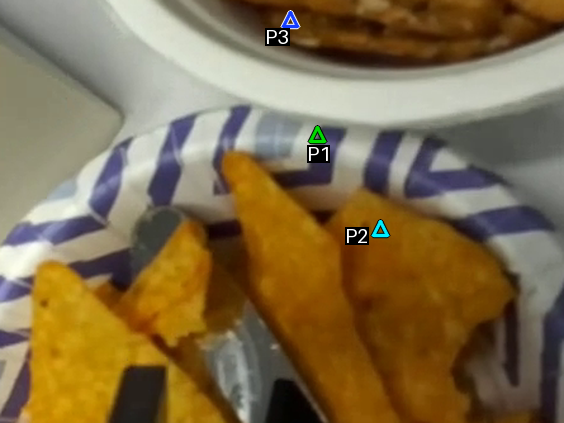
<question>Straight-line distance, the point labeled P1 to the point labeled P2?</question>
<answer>Taking depth into account, the point labeled P1 and the point labeled P2 are 2.2 cm apart.</answer>
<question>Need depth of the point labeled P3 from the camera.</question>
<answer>From the viewpoint of this photo, the point labeled P3 is 19.5 cm away.</answer>
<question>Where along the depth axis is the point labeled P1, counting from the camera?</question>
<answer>The distance from the camera to the point labeled P1 comes out to 18.0 cm.</answer>
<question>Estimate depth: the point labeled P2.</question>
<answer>The estimated depth of the point labeled P2 from the camera is 17.5 cm.</answer>
